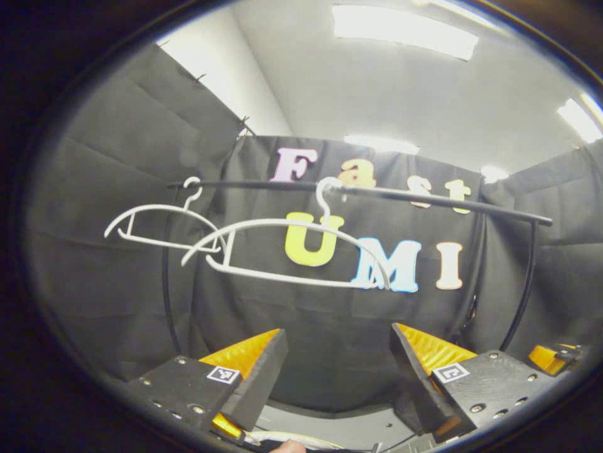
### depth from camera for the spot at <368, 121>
The camera is 7.8 feet from the spot at <368, 121>.

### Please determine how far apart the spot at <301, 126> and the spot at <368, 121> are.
Around 3.6 feet, point to point.

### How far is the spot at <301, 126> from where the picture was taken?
Depth: 9.6 feet.

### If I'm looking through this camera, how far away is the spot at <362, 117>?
It's about 7.6 feet away.

